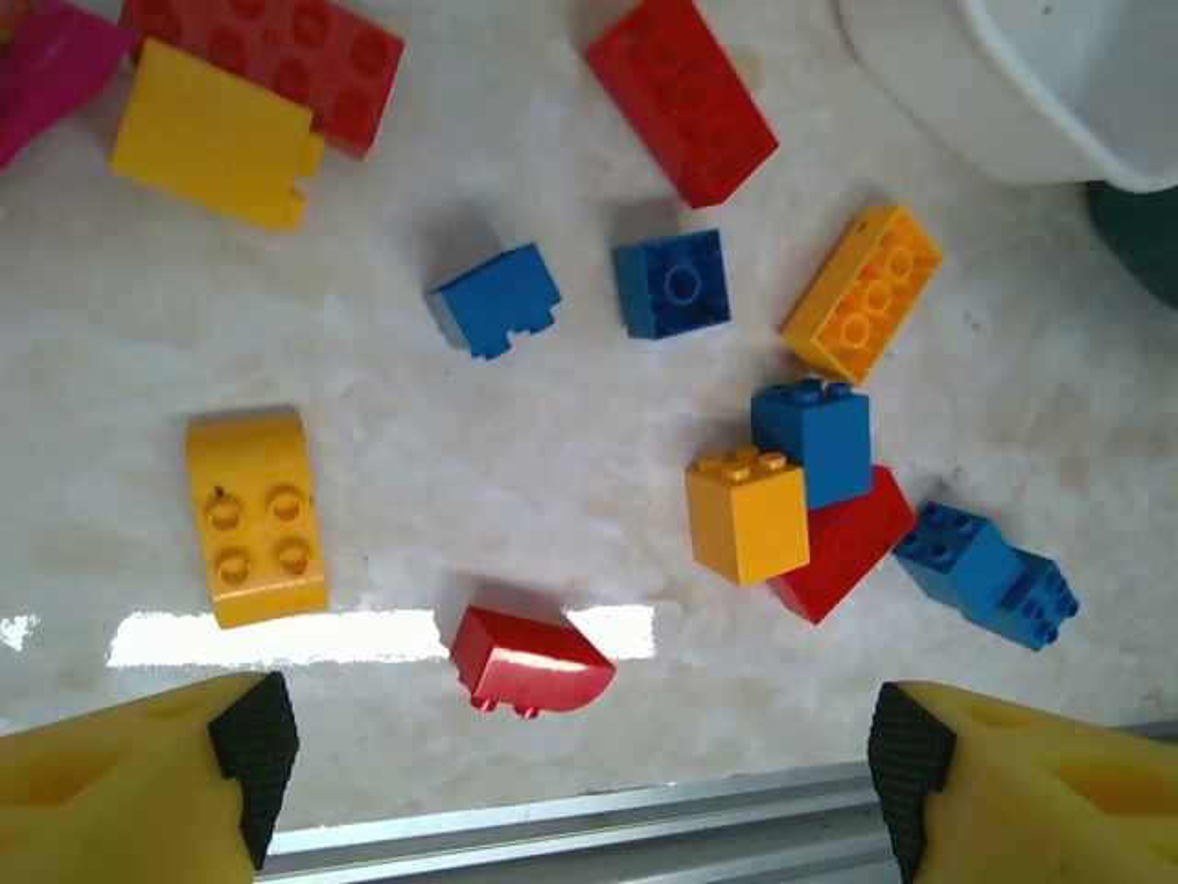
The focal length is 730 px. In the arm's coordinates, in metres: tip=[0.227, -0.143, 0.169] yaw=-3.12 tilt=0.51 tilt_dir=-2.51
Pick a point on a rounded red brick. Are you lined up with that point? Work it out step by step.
Rounded red brick: pixel (529, 660)
Going straight down, the gripper lands at: (377, 476)
Offset right in the picture ≈ 0.040 m
Offset up in the picture ≈ -0.058 m
Picture right, in the arm's axes = (cos(yaw), sin(yaw)) = (cos(-3.12), sin(-3.12)) = (-1.000, -0.022)
Picture up, in the arm's axes = (-sin(yaw), cos(yaw)) = (0.022, -1.000)
Move = offset right * picture right + offset up * picture up = 0.040 * (-1.000, -0.022) + (-0.058) * (0.022, -1.000) = (-0.041, 0.057) m
Goal = tip + move = (0.227, -0.143) + (-0.041, 0.057) = (0.186, -0.086) m
Distance to move = sqrt((-0.041)^2 + 0.057^2) = 0.070 m
Lined up (within 0.02 m)? 0.070 >= 0.02, so no
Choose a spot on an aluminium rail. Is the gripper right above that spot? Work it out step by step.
Aluminium rail: pixel (645, 820)
Going straight down, the gripper lands at: (377, 476)
Offset right in the picture ≈ 0.108 m
Offset up in the picture ≈ -0.164 m
Picture right, in the arm's axes = (cos(yaw), sin(yaw)) = (cos(-3.12), sin(-3.12)) = (-1.000, -0.022)
Picture up, in the arm's axes = (-sin(yaw), cos(yaw)) = (0.022, -1.000)
Move = offset right * picture right + offset up * picture up = 0.108 * (-1.000, -0.022) + (-0.164) * (0.022, -1.000) = (-0.112, 0.162) m
Goal = tip + move = (0.227, -0.143) + (-0.112, 0.162) = (0.115, 0.019) m
Distance to move = sqrt((-0.112)^2 + 0.162^2) = 0.197 m
Lined up (within 0.02 m)? 0.197 >= 0.02, so no
